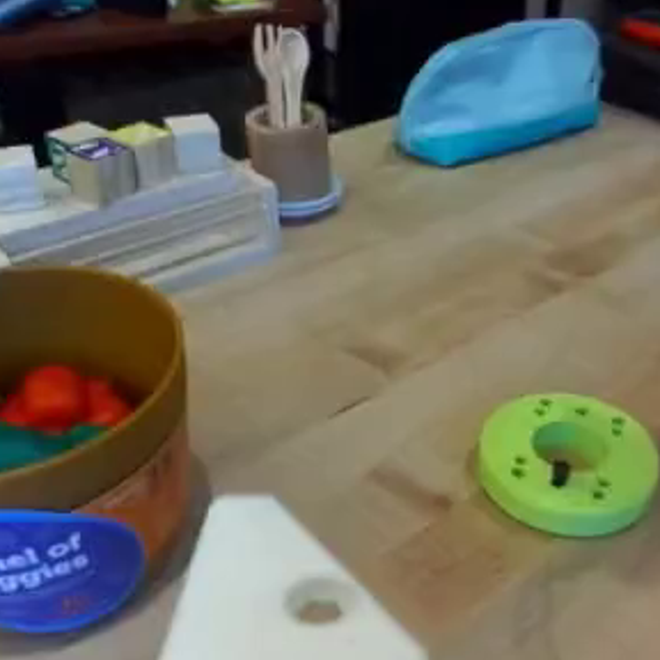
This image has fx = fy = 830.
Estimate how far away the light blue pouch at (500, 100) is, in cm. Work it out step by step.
Real span ≈ 9.8 cm
Endpoints: (482, 33), (513, 148)
Span in the image = √((513 − 482)² + (148 − 33)²) = 119 px
Depth = focal length × real span / span in the image = 830 × 9.8 / 119 = 68.4 cm
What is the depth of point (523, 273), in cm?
58.1
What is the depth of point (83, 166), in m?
0.503
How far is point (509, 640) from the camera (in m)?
0.341
